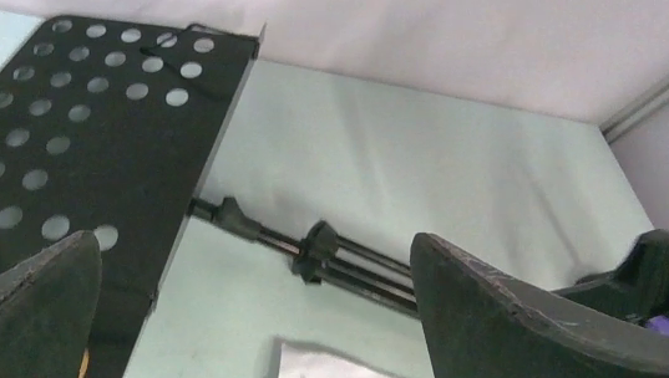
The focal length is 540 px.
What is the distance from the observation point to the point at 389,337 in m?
0.569

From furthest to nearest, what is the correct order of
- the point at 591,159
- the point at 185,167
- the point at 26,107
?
the point at 591,159, the point at 26,107, the point at 185,167

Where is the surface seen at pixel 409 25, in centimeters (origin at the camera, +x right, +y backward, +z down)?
(9.4, -71.3, -21.4)

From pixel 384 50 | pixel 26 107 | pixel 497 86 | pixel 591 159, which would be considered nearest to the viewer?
pixel 26 107

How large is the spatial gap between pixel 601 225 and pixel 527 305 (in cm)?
82.3

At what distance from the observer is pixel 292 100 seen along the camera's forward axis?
693 millimetres

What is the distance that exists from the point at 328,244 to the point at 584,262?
437 mm

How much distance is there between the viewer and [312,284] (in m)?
0.514

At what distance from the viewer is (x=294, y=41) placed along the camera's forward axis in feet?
2.291

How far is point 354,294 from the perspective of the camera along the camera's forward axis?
22.69 inches

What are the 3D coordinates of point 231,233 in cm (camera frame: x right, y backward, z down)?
(-10.0, -50.6, 4.2)

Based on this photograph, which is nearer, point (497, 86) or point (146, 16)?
point (146, 16)

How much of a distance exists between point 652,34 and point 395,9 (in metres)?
0.396

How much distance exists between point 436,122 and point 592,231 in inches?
10.71

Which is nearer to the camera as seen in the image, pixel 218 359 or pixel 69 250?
pixel 69 250

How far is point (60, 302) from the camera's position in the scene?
0.112 m

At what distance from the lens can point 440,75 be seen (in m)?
0.813

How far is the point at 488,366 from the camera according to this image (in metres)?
0.105

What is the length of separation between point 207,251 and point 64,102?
0.206m

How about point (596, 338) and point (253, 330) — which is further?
point (253, 330)

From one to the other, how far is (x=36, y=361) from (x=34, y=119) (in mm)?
452

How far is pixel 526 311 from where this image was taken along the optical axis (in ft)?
0.312

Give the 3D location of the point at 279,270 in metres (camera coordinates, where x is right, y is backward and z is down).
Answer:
(-0.058, -0.550, 0.084)
